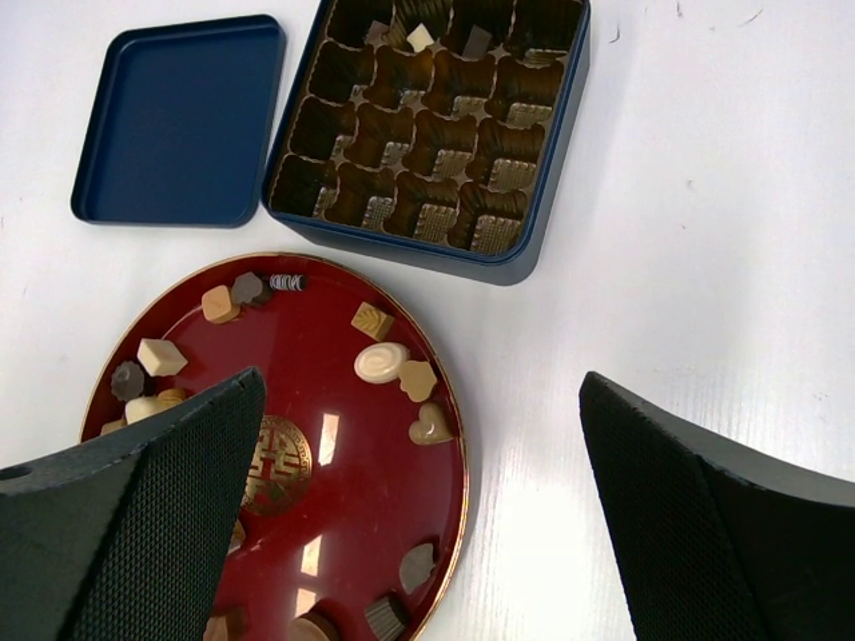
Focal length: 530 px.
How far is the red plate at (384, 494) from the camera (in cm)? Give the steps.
Real size ≈ 29.0 cm
Edges: (174, 287), (432, 609)
Apparent size = sqrt((432 - 174)^2 + (609 - 287)^2) = 413 px
Depth = focal length * real size / apparent size = 530 * 29.0 / 413 = 37.2 cm
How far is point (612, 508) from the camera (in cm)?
12.4
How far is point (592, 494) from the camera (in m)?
0.315
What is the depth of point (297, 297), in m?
0.389
